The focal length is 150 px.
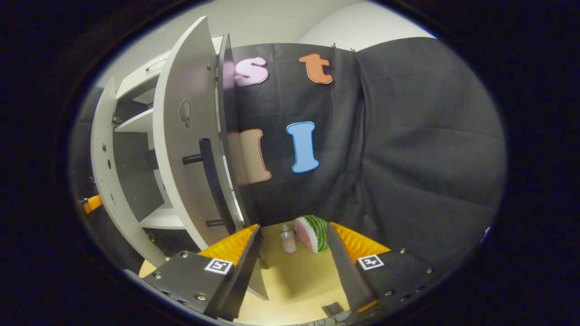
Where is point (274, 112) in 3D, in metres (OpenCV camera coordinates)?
(-0.080, -0.288, 0.644)

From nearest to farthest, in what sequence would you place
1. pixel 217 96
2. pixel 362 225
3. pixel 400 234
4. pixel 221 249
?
pixel 221 249, pixel 217 96, pixel 400 234, pixel 362 225

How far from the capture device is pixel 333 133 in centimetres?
71.9

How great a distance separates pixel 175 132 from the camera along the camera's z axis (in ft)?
0.354

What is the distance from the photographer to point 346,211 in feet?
2.857

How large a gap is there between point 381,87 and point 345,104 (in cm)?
23.9

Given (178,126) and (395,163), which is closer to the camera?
(178,126)

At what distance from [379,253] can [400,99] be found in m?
0.721

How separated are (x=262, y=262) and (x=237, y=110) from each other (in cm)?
76.0

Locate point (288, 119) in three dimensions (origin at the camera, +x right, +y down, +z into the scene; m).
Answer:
(-0.013, -0.255, 0.664)

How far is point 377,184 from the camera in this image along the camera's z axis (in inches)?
26.42

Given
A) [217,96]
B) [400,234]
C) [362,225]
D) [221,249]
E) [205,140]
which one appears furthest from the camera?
[362,225]

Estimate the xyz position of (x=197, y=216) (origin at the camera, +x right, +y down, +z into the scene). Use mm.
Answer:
(-101, 61, 125)

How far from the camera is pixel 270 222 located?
777mm

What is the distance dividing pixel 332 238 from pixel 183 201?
0.482 ft

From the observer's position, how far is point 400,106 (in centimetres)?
47.2

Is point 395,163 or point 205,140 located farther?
point 395,163

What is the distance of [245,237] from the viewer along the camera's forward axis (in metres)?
0.114

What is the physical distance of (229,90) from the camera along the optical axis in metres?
0.380

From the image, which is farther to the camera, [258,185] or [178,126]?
[258,185]

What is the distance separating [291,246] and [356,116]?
0.801 meters

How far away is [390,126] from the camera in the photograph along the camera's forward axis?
55.0cm

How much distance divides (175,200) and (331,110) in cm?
76.9
